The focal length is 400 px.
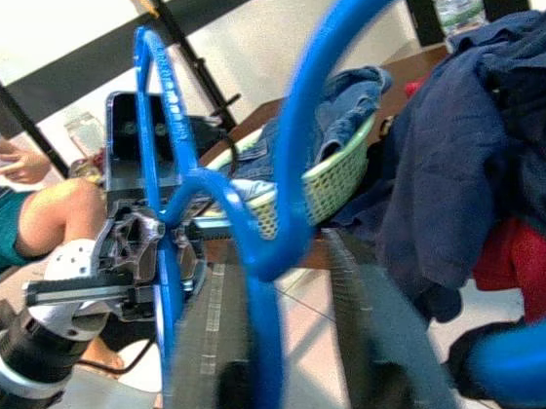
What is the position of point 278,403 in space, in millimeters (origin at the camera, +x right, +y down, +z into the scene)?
(1, 39, 78)

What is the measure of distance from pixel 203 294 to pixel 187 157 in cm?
5.6

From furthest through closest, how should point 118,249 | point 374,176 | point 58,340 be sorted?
point 374,176 > point 58,340 > point 118,249

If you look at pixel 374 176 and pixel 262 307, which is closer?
pixel 262 307

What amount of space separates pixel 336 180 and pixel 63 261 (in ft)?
1.005

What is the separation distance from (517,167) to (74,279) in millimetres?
335

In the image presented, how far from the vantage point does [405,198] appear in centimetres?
42.2

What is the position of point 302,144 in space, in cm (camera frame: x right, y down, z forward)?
(0.5, -1.1, 7.1)

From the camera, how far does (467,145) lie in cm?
33.0

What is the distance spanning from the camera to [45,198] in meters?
1.018

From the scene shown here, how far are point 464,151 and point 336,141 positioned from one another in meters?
0.142

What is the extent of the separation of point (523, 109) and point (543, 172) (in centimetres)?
5.7

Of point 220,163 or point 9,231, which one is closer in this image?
point 220,163

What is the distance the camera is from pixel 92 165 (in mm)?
1370

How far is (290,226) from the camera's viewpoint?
7.6cm

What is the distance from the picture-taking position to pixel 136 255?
155 millimetres

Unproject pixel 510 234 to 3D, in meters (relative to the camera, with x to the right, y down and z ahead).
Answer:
(0.201, 0.025, 0.340)

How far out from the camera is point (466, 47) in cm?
46.8

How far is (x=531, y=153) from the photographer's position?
0.322m

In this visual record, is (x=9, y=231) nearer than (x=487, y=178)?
No

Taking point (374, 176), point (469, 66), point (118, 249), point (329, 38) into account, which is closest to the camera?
point (329, 38)

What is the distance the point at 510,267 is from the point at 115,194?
32.9 centimetres

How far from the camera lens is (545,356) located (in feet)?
0.158
